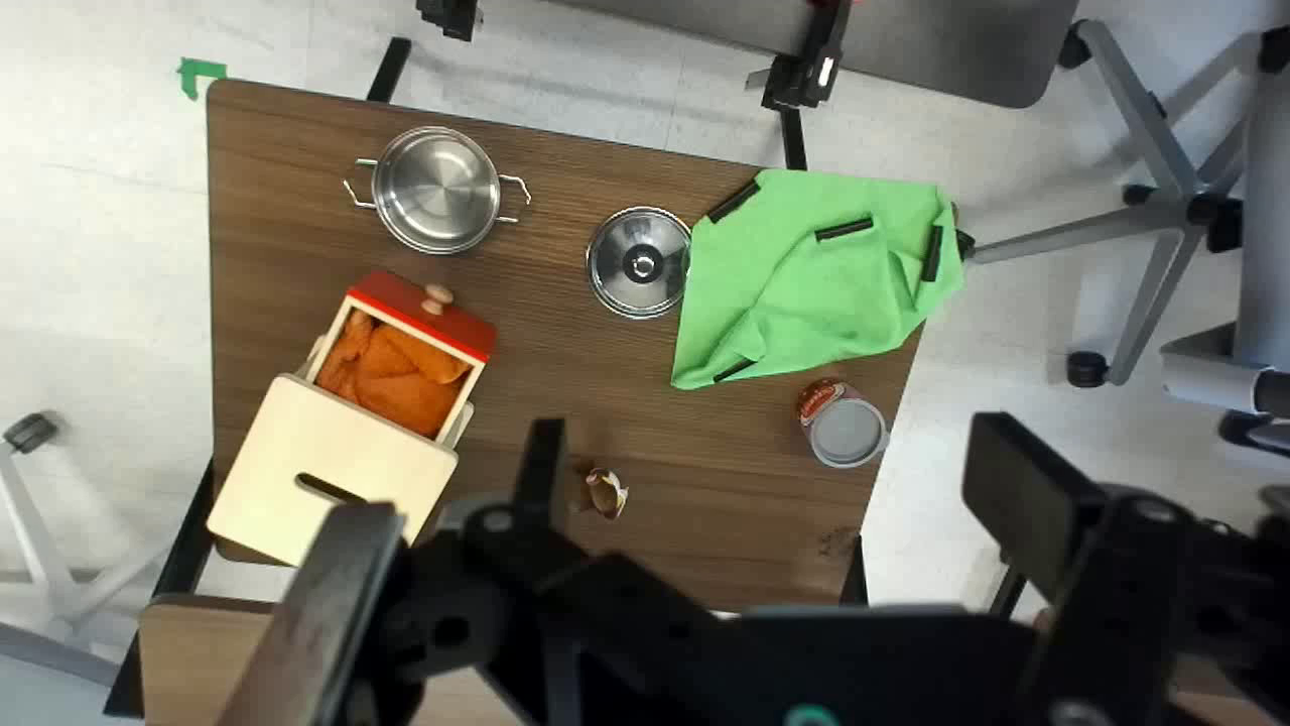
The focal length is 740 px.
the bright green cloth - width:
22.6cm.
